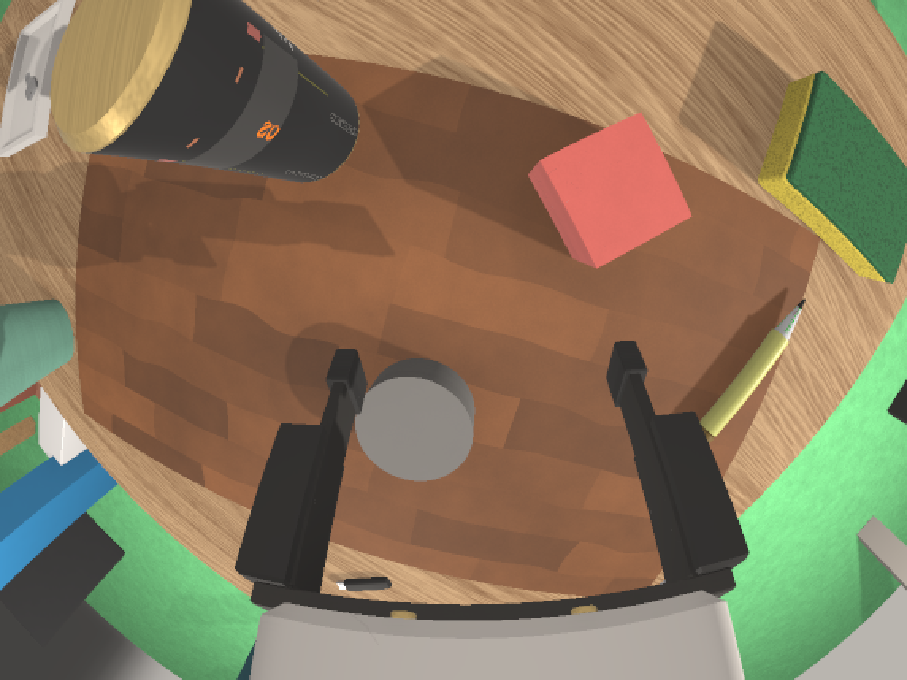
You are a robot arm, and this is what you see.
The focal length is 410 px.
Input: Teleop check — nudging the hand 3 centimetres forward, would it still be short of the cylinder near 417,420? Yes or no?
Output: No.
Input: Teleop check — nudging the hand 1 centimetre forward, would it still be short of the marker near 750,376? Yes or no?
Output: Yes.
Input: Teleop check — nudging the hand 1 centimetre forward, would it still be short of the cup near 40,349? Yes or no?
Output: Yes.
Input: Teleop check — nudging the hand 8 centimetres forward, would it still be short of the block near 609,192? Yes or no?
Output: No.
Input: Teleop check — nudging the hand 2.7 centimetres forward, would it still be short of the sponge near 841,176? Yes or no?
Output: Yes.
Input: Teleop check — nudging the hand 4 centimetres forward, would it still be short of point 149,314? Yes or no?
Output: Yes.
